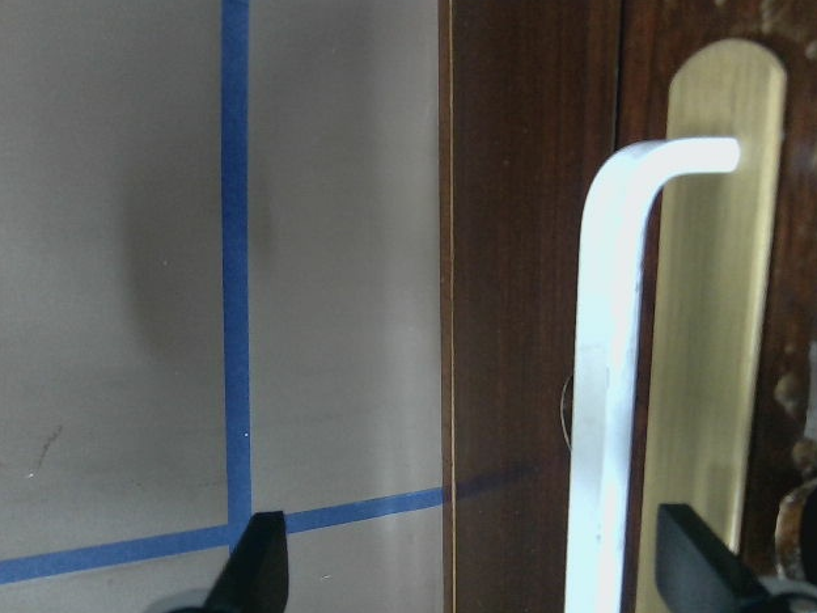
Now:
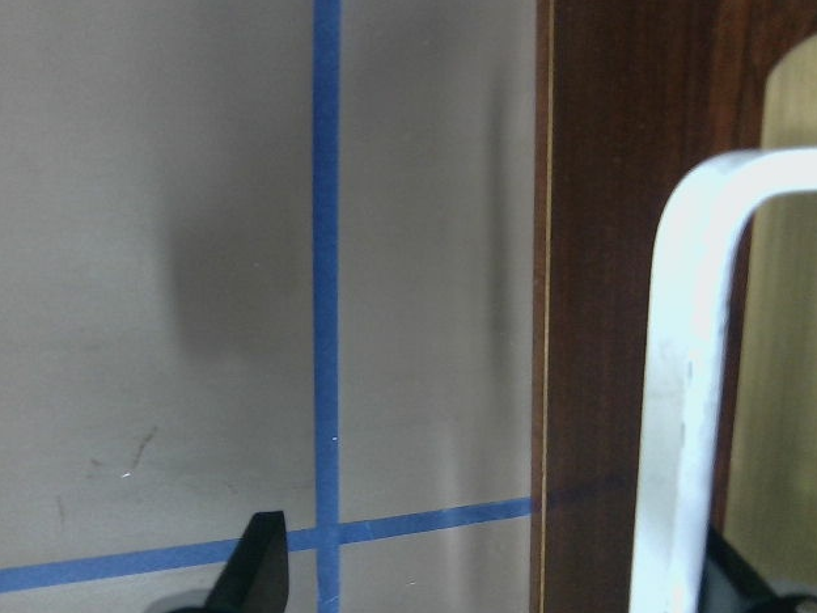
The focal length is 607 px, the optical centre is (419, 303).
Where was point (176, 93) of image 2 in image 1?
[81, 93]
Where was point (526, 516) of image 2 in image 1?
[438, 506]
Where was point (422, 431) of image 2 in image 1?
[334, 426]
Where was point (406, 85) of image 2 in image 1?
[313, 92]
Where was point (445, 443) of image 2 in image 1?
[358, 437]
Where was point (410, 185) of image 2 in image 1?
[318, 187]
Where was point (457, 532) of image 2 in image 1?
[371, 524]
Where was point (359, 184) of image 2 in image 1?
[268, 185]
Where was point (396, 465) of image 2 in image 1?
[309, 460]
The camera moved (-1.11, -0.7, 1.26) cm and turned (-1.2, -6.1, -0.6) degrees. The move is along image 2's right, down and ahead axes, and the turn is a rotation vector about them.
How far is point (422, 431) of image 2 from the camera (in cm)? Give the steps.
In image 1: (334, 426)
Lens distortion: small
With the camera's turn undone = (334, 426) rotated by (1.2, 6.1, 0.6) degrees = (398, 411)
Shift in x = 398 - 422 = -24 px
Pixels from centre = 398 - 419 = -21 px
Depth = (focal length * move right - pixels from centre * move ahead) / shift = (607 * (-1.11) - (-21) * 1.26) / (-24) = (-673.77 - (-26.46)) / (-24) = -647.31 / (-24) = 27.0 cm
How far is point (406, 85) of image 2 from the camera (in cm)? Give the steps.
In image 1: (313, 92)
Lens distortion: small
With the camera's turn undone = (313, 92) rotated by (1.2, 6.1, 0.6) degrees = (380, 80)
Shift in x = 380 - 406 = -26 px
Pixels from centre = 380 - 419 = -39 px
Depth = (focal length * move right - pixels from centre * move ahead) / shift = (607 * (-1.11) - (-39) * 1.26) / (-26) = (-673.77 - (-49.14)) / (-26) = -624.63 / (-26) = 24.0 cm
